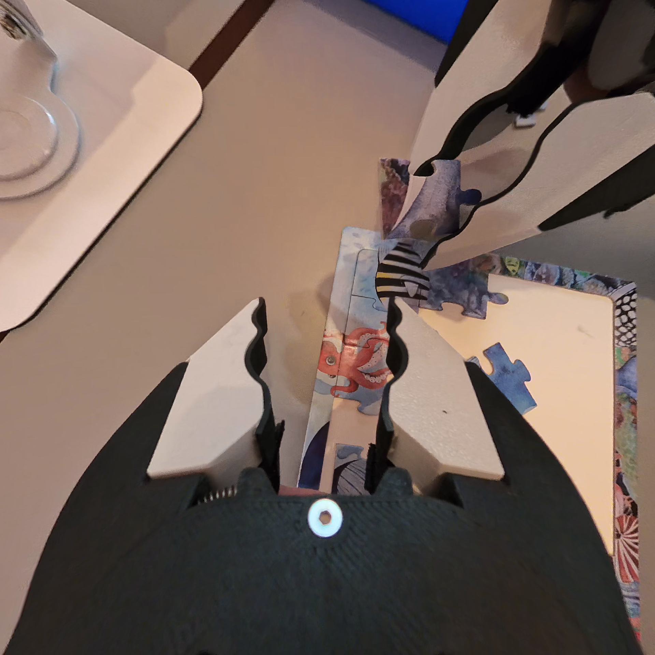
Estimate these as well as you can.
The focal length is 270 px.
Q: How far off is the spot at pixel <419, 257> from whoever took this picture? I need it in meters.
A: 0.194 meters.
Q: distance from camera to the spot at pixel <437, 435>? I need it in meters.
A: 0.068 meters.
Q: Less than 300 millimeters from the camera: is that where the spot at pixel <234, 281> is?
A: Yes.
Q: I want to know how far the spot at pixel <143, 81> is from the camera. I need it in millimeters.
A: 200 millimeters.
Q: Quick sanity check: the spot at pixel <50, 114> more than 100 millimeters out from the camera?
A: Yes.
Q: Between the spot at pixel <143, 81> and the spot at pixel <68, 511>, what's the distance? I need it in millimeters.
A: 274 millimeters.
